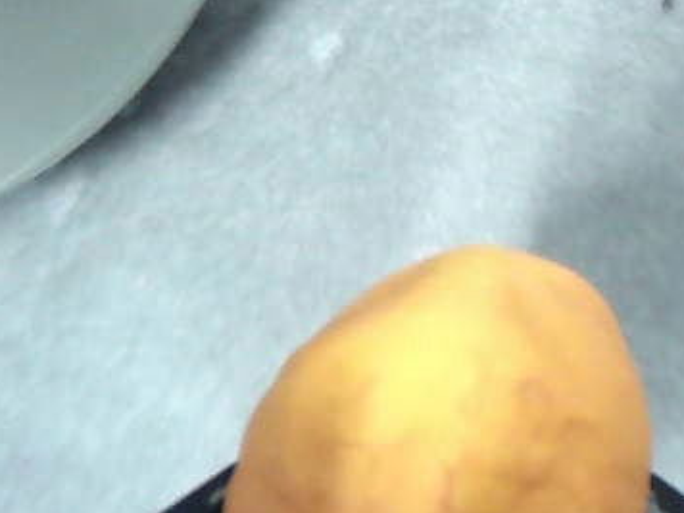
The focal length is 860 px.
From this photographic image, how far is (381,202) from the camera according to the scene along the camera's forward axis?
22.7cm

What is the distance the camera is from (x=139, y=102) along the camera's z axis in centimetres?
24.2

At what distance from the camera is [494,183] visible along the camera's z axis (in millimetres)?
221

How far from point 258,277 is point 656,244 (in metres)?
0.10

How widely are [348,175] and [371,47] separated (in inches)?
1.32

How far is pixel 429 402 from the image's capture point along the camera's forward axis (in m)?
0.09

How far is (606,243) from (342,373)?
0.456 ft

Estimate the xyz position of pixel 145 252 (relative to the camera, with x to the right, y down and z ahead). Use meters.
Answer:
(-0.052, -0.001, 0.240)

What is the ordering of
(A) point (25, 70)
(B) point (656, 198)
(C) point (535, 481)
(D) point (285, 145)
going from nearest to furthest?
(C) point (535, 481), (A) point (25, 70), (B) point (656, 198), (D) point (285, 145)

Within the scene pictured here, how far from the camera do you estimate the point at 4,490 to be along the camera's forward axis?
0.812 ft

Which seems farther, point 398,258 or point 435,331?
point 398,258

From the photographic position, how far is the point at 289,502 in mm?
91

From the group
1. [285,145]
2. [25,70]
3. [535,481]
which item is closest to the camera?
[535,481]

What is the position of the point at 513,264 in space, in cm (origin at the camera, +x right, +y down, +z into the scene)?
(2.1, 0.1, 10.7)

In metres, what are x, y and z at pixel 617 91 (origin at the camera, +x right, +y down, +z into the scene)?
(0.069, -0.042, 0.215)

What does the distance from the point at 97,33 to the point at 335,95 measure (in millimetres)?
65

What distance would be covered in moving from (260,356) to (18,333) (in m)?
0.07

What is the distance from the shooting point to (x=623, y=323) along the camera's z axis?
0.21 meters

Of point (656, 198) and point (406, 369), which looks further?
point (656, 198)

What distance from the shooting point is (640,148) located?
0.700 feet

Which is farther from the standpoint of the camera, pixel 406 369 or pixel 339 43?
pixel 339 43

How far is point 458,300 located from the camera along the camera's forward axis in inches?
3.84
